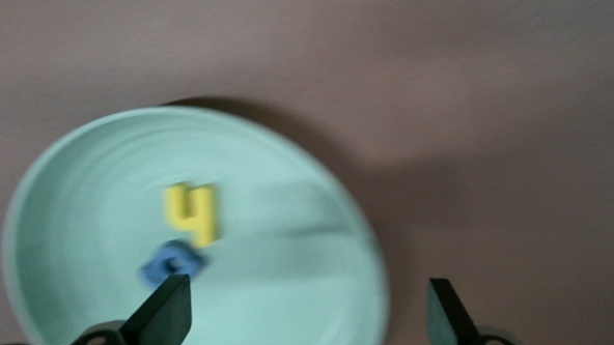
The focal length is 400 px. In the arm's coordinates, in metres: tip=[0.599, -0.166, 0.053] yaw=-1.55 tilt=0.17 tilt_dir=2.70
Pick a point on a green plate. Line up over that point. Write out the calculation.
Green plate: pixel (288, 293)
Spot straight below the gripper: (323, 238)
Offset right in the image ≈ -0.021 m
Offset up in the image ≈ -0.037 m
Image right, in the arm's axes = (cos(yaw), sin(yaw)) = (cos(-1.55), sin(-1.55)) = (0.021, -1.000)
Image up, in the arm's axes = (-sin(yaw), cos(yaw)) = (1.000, 0.021)
Move = offset right * image right + offset up * image up = -0.021 * (0.021, -1.000) + (-0.037) * (1.000, 0.021) = (-0.037, 0.020) m
New position = tip + move = (0.599, -0.166) + (-0.037, 0.020) = (0.562, -0.146) m
Length of the move = sqrt((-0.037)^2 + 0.020^2) = 0.042 m
Lined up before the move (within 0.02 m)? 0.042 >= 0.02, so no
